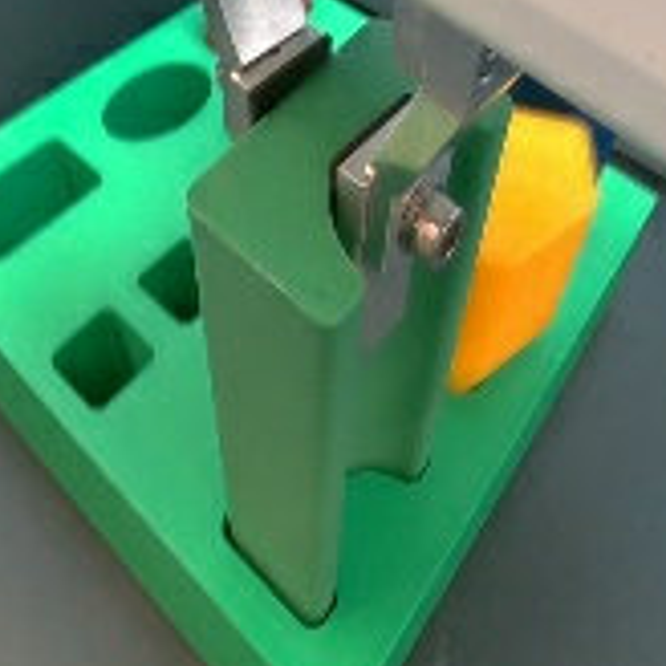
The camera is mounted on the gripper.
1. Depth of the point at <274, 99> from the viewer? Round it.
5 inches.
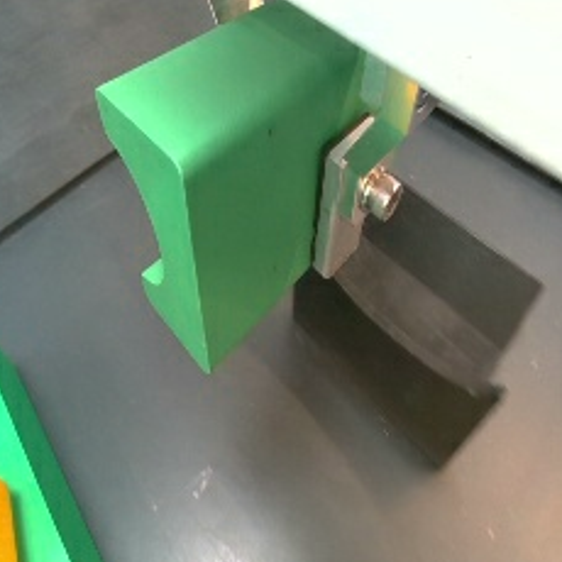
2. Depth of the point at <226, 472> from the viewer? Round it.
9 inches.
